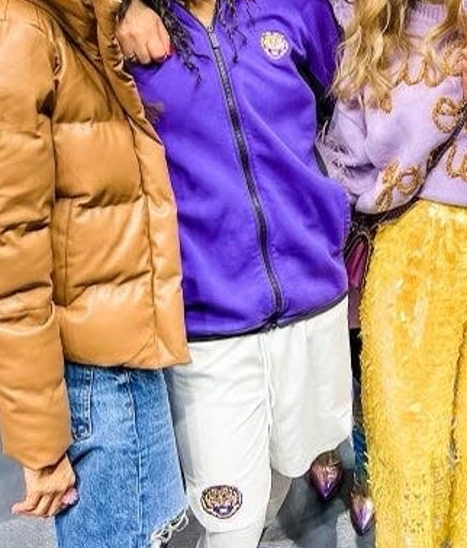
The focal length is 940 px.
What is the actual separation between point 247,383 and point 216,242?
10.2 inches

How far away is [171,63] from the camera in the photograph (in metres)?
1.42

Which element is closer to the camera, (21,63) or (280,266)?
(21,63)

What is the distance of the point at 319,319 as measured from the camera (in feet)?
5.46

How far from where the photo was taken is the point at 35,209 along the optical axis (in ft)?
4.11

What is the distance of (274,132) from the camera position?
4.99ft

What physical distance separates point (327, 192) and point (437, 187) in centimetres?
20

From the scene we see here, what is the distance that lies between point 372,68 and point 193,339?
0.54m

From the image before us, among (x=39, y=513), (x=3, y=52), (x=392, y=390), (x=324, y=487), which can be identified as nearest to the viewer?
(x=3, y=52)

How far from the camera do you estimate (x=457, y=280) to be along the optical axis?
167 centimetres

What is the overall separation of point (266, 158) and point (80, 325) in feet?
1.30

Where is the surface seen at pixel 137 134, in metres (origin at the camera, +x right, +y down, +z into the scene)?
(-0.14, -0.20, 1.36)

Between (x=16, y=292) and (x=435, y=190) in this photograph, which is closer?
(x=16, y=292)

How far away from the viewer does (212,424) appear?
5.32 ft

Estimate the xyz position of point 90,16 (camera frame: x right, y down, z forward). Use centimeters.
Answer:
(-19, -34, 125)

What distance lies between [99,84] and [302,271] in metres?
0.49

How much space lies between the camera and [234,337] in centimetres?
157

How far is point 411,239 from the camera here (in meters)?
1.68

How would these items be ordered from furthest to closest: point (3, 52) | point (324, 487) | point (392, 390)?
point (324, 487) > point (392, 390) > point (3, 52)

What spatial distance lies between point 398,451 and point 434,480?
11 cm

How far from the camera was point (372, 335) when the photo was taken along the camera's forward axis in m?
1.82

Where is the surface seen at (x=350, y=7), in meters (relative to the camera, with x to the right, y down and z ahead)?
(0.21, -0.47, 1.64)
